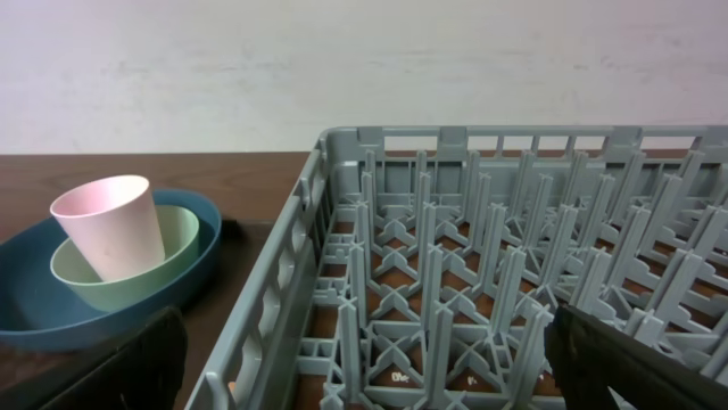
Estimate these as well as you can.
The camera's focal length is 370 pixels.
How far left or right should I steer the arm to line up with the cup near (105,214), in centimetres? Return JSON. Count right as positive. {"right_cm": -20.5}
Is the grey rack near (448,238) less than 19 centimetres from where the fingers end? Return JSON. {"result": false}
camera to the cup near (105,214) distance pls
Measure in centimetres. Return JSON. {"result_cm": 29.2}
